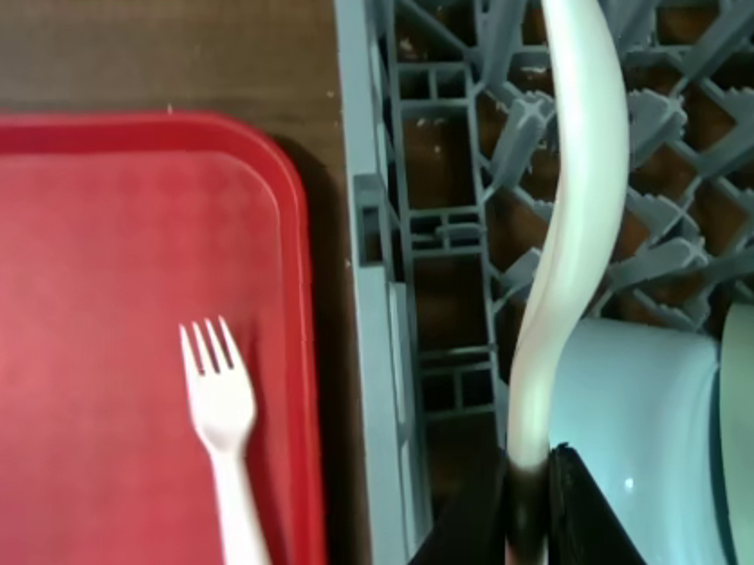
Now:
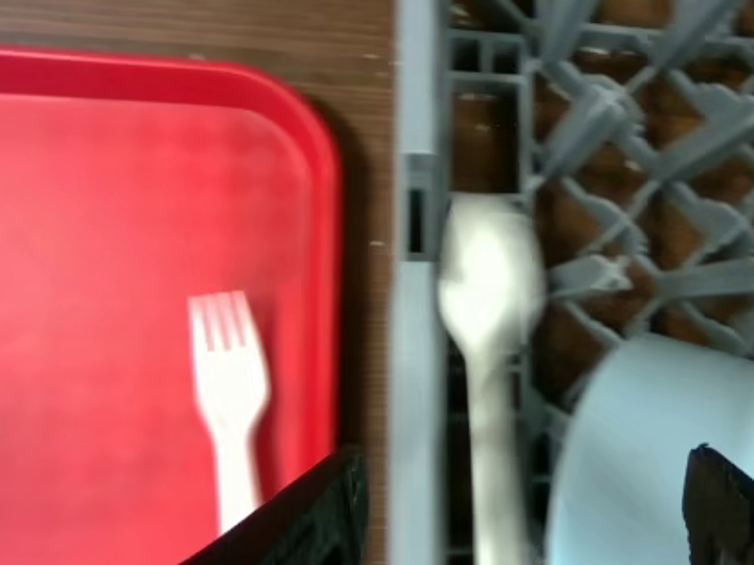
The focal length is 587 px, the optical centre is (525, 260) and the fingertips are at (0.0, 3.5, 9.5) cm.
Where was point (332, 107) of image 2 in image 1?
[300, 143]
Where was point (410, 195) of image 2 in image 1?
[362, 212]
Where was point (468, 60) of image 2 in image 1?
[419, 89]
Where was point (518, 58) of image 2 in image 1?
[464, 83]
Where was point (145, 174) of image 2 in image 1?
[129, 220]
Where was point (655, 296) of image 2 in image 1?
[608, 287]
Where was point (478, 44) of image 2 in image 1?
[427, 74]
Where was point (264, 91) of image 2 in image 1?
[233, 134]
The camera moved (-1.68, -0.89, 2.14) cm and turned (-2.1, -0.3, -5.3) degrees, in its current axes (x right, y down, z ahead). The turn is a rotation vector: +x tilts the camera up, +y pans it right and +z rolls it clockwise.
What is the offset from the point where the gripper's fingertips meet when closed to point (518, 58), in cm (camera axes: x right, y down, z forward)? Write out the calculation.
In image 1: (464, 83)
Lens distortion: small
With the camera's turn undone = (464, 83) rotated by (2.1, 0.3, 5.3) degrees = (484, 55)
Disparity in x = 484 - 518 = -34 px
Pixels from centre = 484 - 525 = -41 px
Depth = (focal length * move right - pixels from centre * move ahead) / disparity = (587 * (-1.68) - (-41) * 2.14) / (-34) = (-986.16 - (-87.74)) / (-34) = -898.42 / (-34) = 26.4 cm
Right of the camera = (x - centre x) * depth / focal length = (518 - 525) * 26.4 / 587 = -0.3 cm
Down from the camera = (y - centre y) * depth / focal length = (58 - 260) * 26.4 / 587 = -9.1 cm
From the fingertips = (right, down, depth) - fingertips = (-0.3, -9.1, 26.4) - (0.0, 3.5, 9.5) = (-0.3, -12.6, 16.9) cm
Would the fingertips close on that exact spot? no
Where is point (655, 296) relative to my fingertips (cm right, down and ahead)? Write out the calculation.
In image 1: (608, 287)
Lens distortion: small
With the camera's turn undone = (608, 287) rotated by (2.1, 0.3, 5.3) degrees = (609, 273)
Disparity in x = 609 - 655 = -46 px
Pixels from centre = 609 - 525 = 84 px
Depth = (focal length * move right - pixels from centre * move ahead) / disparity = (587 * (-1.68) - 84 * 2.14) / (-46) = (-986.16 - 179.76) / (-46) = -1165.92 / (-46) = 25.3 cm
Right of the camera = (x - centre x) * depth / focal length = (655 - 525) * 25.3 / 587 = 5.6 cm
Down from the camera = (y - centre y) * depth / focal length = (296 - 260) * 25.3 / 587 = 1.6 cm
From the fingertips = (right, down, depth) - fingertips = (5.6, 1.6, 25.3) - (0.0, 3.5, 9.5) = (5.6, -1.9, 15.8) cm
Would the fingertips close on that exact spot? no
